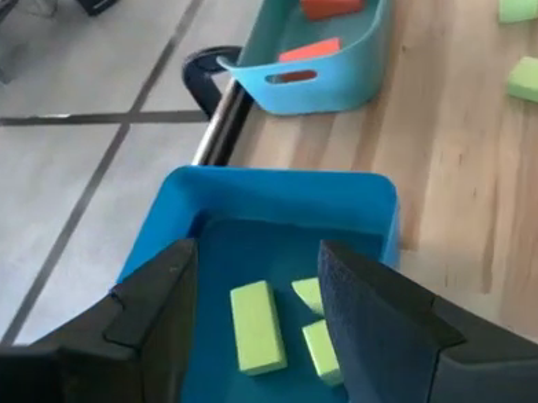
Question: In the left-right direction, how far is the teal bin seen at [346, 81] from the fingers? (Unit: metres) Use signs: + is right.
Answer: 0.091

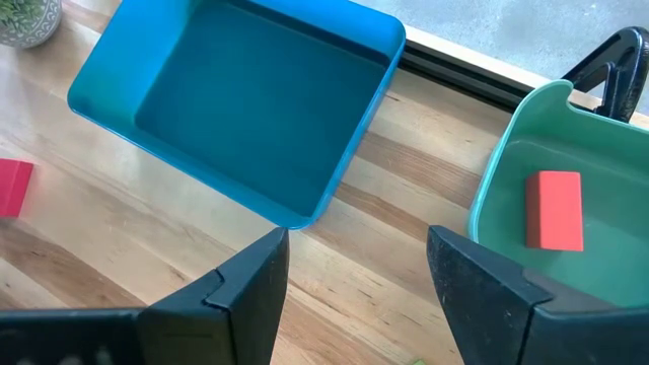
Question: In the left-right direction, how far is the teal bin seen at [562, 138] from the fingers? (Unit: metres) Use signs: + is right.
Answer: 0.187

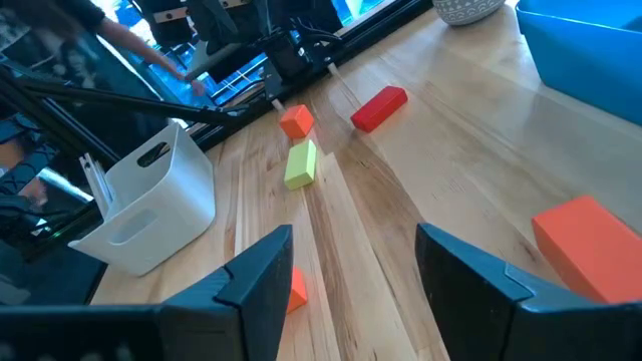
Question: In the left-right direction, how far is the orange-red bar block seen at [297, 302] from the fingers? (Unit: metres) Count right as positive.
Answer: -0.032

